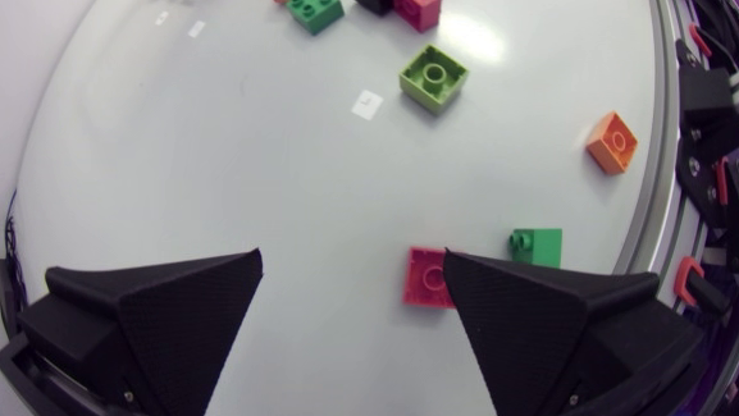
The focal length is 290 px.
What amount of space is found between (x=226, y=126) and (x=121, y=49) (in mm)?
250

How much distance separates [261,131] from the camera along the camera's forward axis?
19.0 centimetres

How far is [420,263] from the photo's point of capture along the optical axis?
0.159 m

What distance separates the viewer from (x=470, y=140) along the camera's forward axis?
0.571 feet

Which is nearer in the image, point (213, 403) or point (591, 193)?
point (591, 193)

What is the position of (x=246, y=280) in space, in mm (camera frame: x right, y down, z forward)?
(-42, 26, 92)

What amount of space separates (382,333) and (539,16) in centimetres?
27.2

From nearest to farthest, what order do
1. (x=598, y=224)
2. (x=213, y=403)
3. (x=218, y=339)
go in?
1. (x=218, y=339)
2. (x=598, y=224)
3. (x=213, y=403)

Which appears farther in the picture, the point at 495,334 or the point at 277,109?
the point at 277,109

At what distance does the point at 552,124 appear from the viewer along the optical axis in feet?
0.550

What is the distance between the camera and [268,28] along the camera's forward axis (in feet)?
0.644

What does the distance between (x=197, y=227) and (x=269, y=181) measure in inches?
2.79

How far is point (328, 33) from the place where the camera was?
18.9cm

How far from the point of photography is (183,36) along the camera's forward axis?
0.685ft

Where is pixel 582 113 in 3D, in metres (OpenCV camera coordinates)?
(0.160, -0.065, 0.165)

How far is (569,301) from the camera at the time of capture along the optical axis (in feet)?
0.146

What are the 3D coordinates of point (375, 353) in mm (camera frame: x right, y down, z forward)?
(5, 95, 173)

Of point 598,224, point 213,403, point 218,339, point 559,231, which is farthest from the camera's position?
point 213,403

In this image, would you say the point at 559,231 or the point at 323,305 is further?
the point at 323,305

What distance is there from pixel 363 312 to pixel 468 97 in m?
0.155

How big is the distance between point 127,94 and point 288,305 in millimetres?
280

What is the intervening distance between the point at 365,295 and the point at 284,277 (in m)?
0.054

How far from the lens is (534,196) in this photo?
16.7 centimetres
